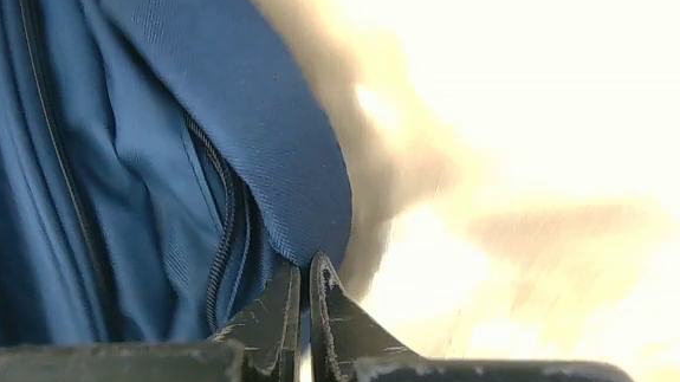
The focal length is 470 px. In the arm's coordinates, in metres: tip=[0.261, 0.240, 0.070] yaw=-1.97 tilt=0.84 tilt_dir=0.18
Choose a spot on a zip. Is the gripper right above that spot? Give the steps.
Zip: pixel (228, 233)
Going straight down, the gripper lands at: (380, 229)
Offset right in the image ≈ -0.022 m
Offset up in the image ≈ 0.010 m
Image right, in the arm's axes = (cos(yaw), sin(yaw)) = (cos(-1.97), sin(-1.97)) = (-0.389, -0.921)
Image up, in the arm's axes = (-sin(yaw), cos(yaw)) = (0.921, -0.389)
Move = offset right × image right + offset up × image up = -0.022 × (-0.389, -0.921) + 0.010 × (0.921, -0.389) = (0.018, 0.016) m
New position = tip + move = (0.261, 0.240) + (0.018, 0.016) = (0.279, 0.256) m
Distance to move = √(0.018² + 0.016²) = 0.024 m
Lined up (within 0.02 m)? 0.024 ≥ 0.02, so no
